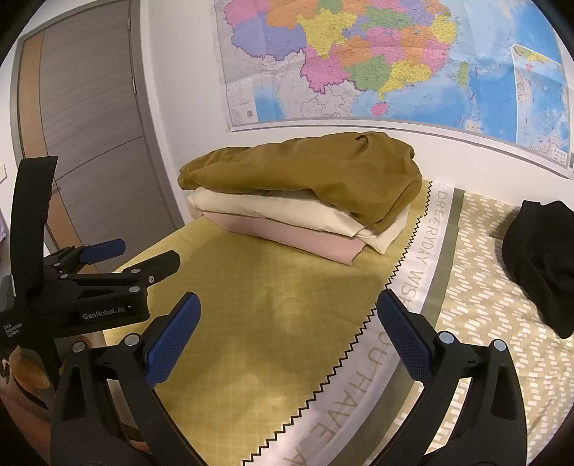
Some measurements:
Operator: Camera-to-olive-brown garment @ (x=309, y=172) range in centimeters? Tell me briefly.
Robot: About 24.4cm.
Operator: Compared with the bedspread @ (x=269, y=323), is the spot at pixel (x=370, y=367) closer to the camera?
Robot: Yes
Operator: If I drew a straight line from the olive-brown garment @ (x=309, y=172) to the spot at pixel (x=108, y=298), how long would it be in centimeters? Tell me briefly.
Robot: About 22.3cm, straight-line.
